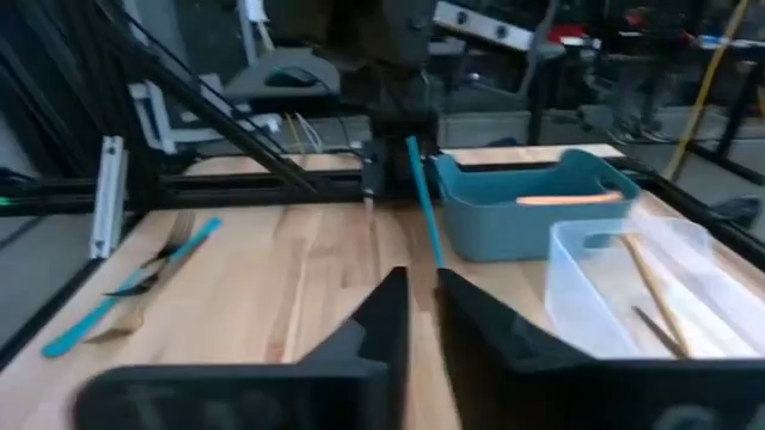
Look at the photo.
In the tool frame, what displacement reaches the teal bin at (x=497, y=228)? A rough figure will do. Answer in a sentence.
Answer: Measured from the fingertips in the gripper frame, the teal bin at (x=497, y=228) lies 10 cm to the right, 10 cm down and 27 cm forward.
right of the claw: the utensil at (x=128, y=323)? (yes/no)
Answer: no
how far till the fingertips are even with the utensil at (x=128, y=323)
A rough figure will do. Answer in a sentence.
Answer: The forward offset of the utensil at (x=128, y=323) from the gripper's fingertips along the tool axis is 20 cm.
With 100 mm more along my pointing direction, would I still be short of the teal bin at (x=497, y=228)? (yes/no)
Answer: yes
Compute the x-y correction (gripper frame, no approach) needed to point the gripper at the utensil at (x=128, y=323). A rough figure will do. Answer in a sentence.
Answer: Aligning the claw with the utensil at (x=128, y=323) in the end effector's frame takes 26 cm to the left and 17 cm down.
